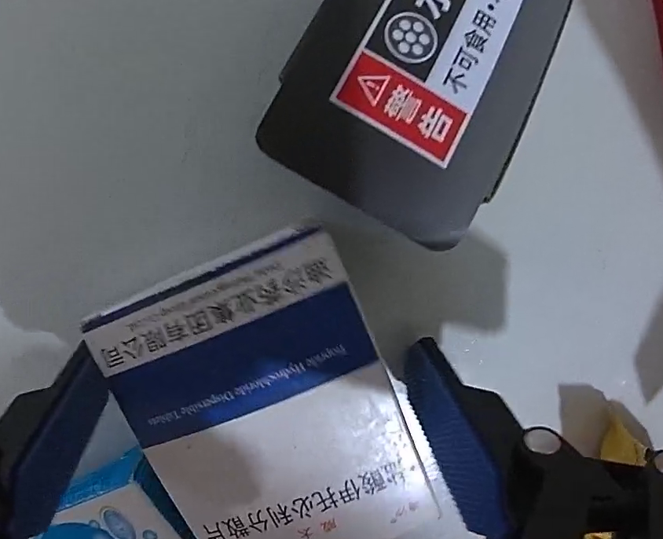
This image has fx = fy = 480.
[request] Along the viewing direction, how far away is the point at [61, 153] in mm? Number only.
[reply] 110
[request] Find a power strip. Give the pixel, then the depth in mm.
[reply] no power strip visible
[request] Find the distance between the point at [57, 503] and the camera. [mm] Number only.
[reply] 75
